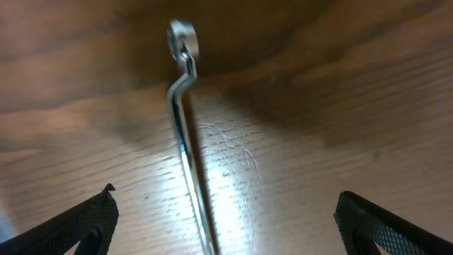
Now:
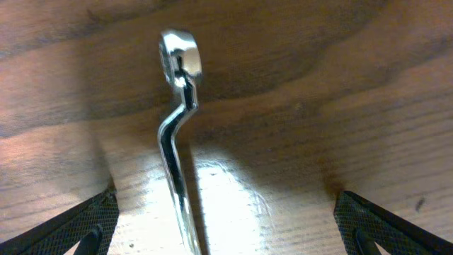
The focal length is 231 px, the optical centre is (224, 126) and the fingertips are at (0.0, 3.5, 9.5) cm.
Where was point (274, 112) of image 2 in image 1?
[256, 84]
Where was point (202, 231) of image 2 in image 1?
[204, 183]
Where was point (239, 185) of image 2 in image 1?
[231, 144]
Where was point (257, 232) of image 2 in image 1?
[247, 184]
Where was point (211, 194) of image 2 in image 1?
[210, 152]
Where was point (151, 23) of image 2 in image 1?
[161, 17]
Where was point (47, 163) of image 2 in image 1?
[82, 130]
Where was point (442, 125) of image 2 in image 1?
[385, 90]
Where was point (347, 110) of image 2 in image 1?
[311, 80]
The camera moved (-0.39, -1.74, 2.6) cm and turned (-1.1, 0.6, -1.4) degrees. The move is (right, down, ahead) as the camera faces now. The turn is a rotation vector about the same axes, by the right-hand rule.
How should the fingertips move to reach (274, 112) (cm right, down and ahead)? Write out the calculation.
Match in image 1: (256, 84)
Lens distortion: small
Without the rotation = (256, 84) rotated by (1.1, -0.6, 1.4) degrees = (255, 80)
Parallax in y = 80 - 112 = -32 px
Pixels from centre = 80 - 126 = -46 px
Depth = (focal length * move down - pixels from centre * move ahead) / parallax = (231 * (-1.74) - (-46) * 2.6) / (-32) = (-401.94 - (-119.6)) / (-32) = -282.34 / (-32) = 8.8 cm
Right of the camera = (x - centre x) * depth / focal length = (274 - 224) * 8.8 / 231 = 1.9 cm
Down from the camera = (y - centre y) * depth / focal length = (112 - 126) * 8.8 / 231 = -0.5 cm
From the fingertips = (right, down, depth) - fingertips = (1.9, -0.5, 8.8) - (0.0, 3.5, 9.5) = (1.9, -4.0, -0.7) cm
Is that point where the fingertips would close? no
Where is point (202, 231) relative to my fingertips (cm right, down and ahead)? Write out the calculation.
Match in image 1: (204, 183)
Lens distortion: small
Without the rotation = (204, 183) rotated by (1.1, -0.6, 1.4) degrees = (200, 178)
Parallax in y = 178 - 231 = -53 px
Pixels from centre = 178 - 126 = 52 px
Depth = (focal length * move down - pixels from centre * move ahead) / parallax = (231 * (-1.74) - 52 * 2.6) / (-53) = (-401.94 - 135.2) / (-53) = -537.14 / (-53) = 10.1 cm
Right of the camera = (x - centre x) * depth / focal length = (202 - 224) * 10.1 / 231 = -1.0 cm
Down from the camera = (y - centre y) * depth / focal length = (231 - 126) * 10.1 / 231 = 4.6 cm
From the fingertips = (right, down, depth) - fingertips = (-1.0, 4.6, 10.1) - (0.0, 3.5, 9.5) = (-1.0, 1.1, 0.6) cm
Is that point where the fingertips would close? maybe
